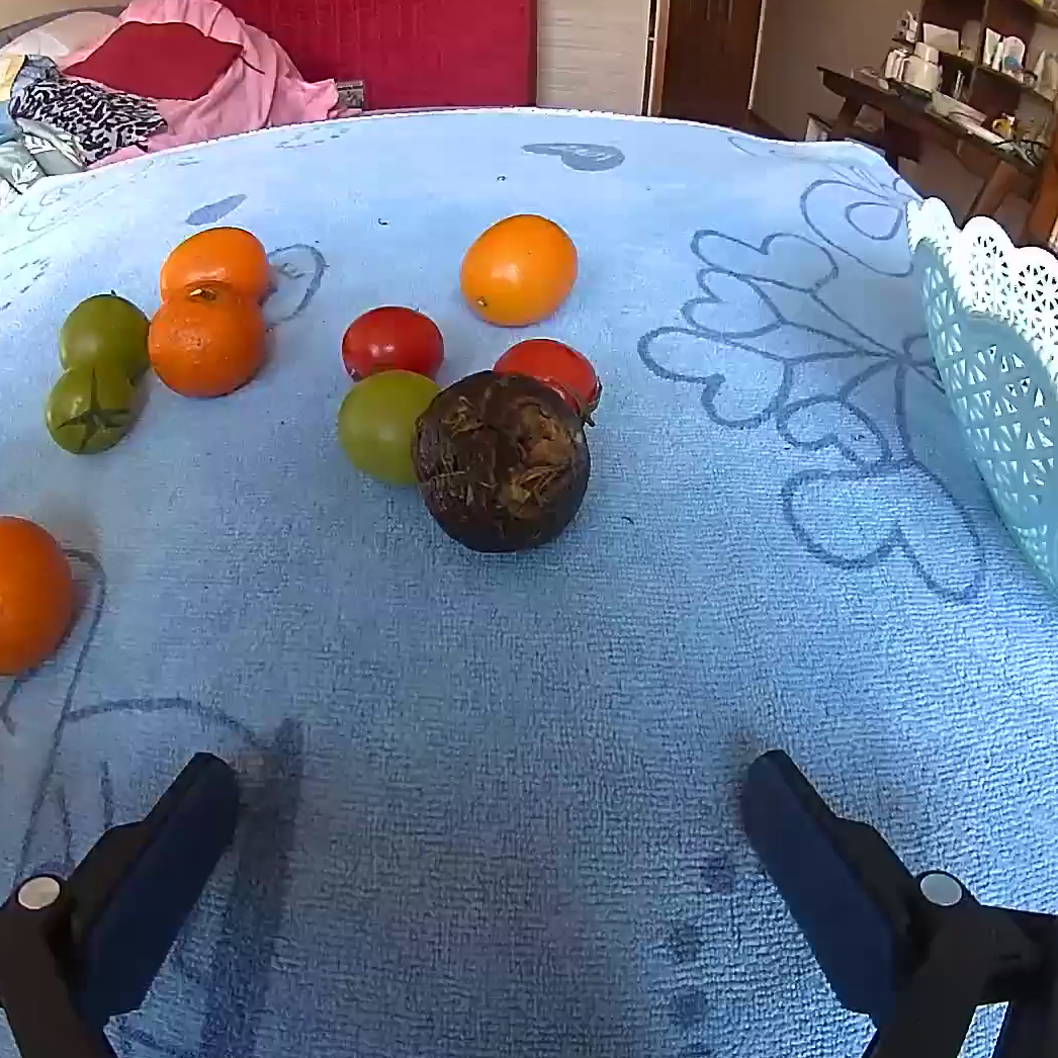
Input: Image-space vertical direction needed to move the cloth near (489, 970) onto the rough dark fruit near (500, 450): up or down?
[a] down
[b] up
Output: [b]
Input: Check this for me: is the rough dark fruit near (500, 450) wider than 6.4 centimeters?
[a] Yes
[b] No
Output: [b]
